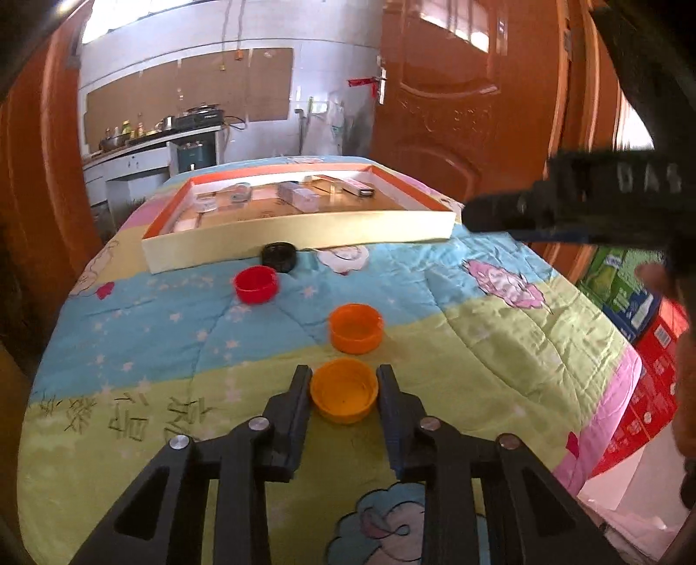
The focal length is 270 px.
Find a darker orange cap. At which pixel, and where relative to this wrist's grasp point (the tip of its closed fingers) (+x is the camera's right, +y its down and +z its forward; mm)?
[357,328], offset (7, -21, 20)

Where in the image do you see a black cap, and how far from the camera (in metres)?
(281,257), 0.197 metres

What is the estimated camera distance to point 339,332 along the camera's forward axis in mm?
147

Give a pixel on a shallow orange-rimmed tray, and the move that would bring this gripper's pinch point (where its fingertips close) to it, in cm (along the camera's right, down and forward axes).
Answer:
(305, 244), offset (-3.4, -8.6, 9.1)

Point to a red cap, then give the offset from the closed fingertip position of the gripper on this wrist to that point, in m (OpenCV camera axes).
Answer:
(255, 285), offset (-0.062, -0.048, 0.048)

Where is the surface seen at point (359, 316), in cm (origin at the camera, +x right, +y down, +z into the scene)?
(0.8, 0.7, 15.4)

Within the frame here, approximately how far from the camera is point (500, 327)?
0.166m

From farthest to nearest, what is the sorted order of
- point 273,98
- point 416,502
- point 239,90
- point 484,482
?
1. point 273,98
2. point 239,90
3. point 416,502
4. point 484,482

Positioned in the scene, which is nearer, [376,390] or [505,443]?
[505,443]

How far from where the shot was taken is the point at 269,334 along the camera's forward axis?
0.151 metres

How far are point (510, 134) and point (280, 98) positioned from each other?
73.50 inches

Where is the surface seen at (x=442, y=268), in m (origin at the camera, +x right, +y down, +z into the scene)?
(0.083, -0.031, 0.219)

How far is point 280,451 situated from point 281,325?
3.68 inches

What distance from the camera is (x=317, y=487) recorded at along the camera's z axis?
88 millimetres

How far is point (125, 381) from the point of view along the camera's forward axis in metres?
0.107

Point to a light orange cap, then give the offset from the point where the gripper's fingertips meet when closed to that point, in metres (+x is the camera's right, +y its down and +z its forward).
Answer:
(344, 391), offset (0.000, 0.004, -0.016)

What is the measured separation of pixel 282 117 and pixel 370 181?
6.169ft

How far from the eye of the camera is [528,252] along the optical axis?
285mm

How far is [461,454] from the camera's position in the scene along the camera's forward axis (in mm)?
62

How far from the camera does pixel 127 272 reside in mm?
184

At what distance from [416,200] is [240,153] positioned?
6.400 feet

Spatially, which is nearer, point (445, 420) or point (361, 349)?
point (445, 420)
